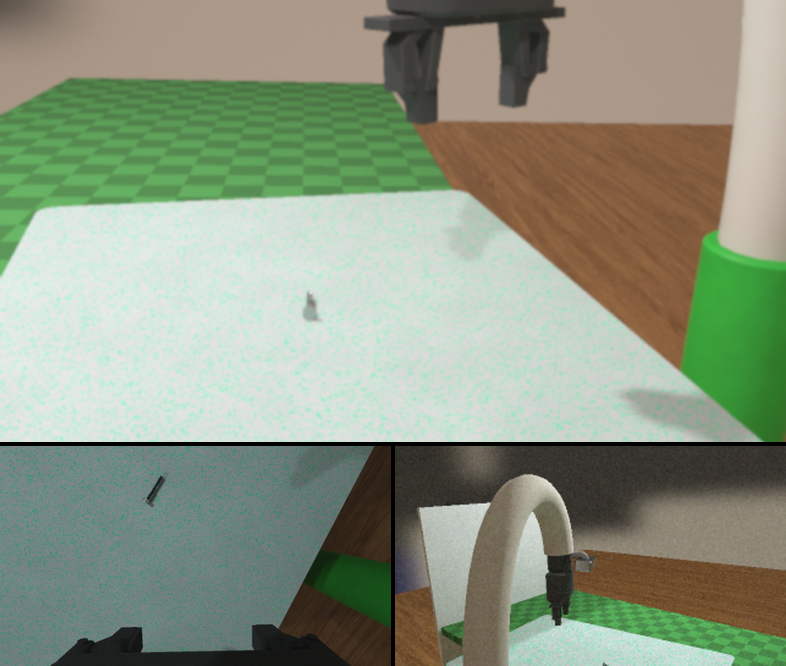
Input: Say which is more distant from the camera: the bolt at (153, 490) or the spot at pixel (358, 482).
Output: The spot at pixel (358, 482)
Input: Find the depth of the spot at pixel (179, 469).
Output: 10.1 in
Input: From this vantage point, how far off is the spot at pixel (56, 616)?
Output: 10.8 in
Input: Let me know the depth of the spot at pixel (101, 458).
Output: 9.9 in
